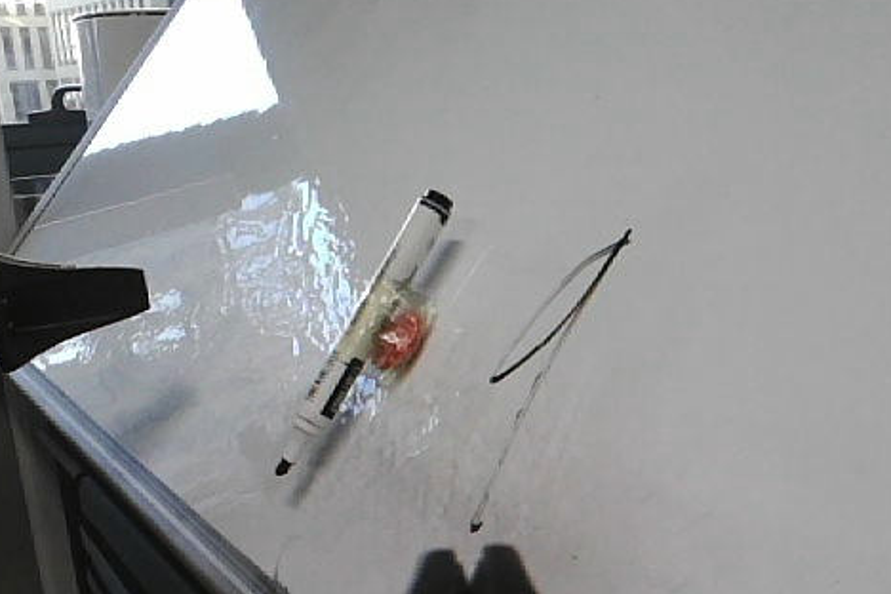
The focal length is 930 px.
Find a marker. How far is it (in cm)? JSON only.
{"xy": [431, 212], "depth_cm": 40.0}
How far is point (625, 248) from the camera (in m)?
0.345
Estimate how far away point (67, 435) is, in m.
0.607
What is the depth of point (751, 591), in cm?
25.0
